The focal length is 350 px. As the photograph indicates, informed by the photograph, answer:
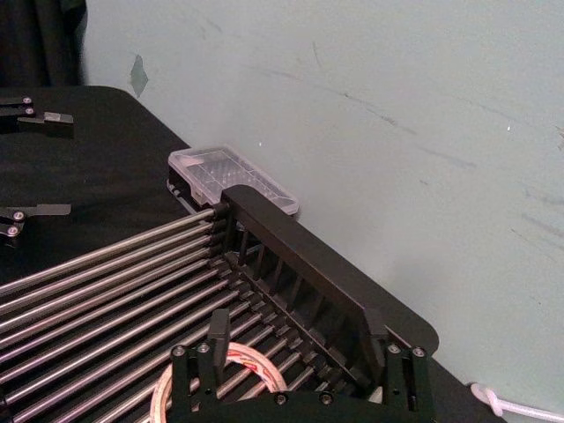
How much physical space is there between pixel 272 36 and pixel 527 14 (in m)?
0.24

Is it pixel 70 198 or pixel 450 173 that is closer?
pixel 450 173

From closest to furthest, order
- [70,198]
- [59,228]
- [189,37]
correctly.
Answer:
[59,228] < [70,198] < [189,37]

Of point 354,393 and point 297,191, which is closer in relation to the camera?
point 354,393

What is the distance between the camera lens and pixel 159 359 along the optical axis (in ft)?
0.85

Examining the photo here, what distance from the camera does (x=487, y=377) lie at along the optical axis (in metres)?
0.31

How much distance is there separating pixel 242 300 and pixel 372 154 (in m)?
0.18

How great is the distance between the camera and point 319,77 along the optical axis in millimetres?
346

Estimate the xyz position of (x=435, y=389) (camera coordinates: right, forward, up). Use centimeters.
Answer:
(13.6, 30.8, -15.5)

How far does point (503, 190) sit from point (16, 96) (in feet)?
2.35

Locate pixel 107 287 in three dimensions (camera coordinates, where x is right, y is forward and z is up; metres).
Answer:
(-0.139, 0.272, -0.056)

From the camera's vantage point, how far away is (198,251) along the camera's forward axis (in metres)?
0.34

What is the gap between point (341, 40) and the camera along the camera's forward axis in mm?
316

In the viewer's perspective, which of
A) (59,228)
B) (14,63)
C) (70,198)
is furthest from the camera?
(14,63)

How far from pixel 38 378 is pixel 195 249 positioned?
0.15 m

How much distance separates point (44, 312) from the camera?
24.0cm

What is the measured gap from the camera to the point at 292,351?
29.5cm

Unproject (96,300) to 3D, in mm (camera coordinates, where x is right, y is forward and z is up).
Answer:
(-147, 271, -66)

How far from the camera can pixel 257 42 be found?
0.39 m

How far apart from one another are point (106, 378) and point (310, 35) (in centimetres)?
34.4

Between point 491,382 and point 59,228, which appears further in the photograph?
point 59,228

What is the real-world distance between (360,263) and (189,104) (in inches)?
14.05

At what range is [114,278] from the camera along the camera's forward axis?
0.892 ft
